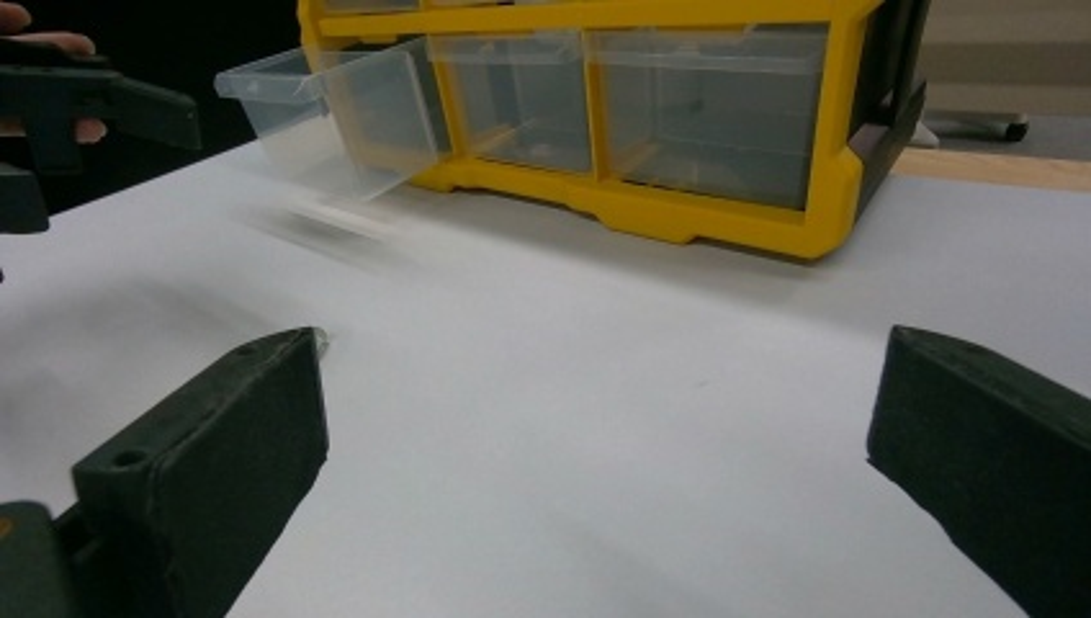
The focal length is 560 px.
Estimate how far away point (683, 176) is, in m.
0.30
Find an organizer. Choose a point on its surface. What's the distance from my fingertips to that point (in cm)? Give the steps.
Where the fingertips would meet: at (588, 341), depth ~ 11.2 cm
Organizer: at (703, 119), depth ~ 27.4 cm
Forward = object depth - fingertip depth = 27.4 - 11.2 = 16.2 cm
Right of the fingertips ~ 6.9 cm
Down from the fingertips ~ -9.9 cm
Straight-line distance = sqrt(forward**2 + right**2 + down**2) = sqrt(16.2**2 + 6.9**2 + (-9.9)**2) = 20.2 cm
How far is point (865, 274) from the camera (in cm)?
25.5
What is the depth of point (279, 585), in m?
0.17
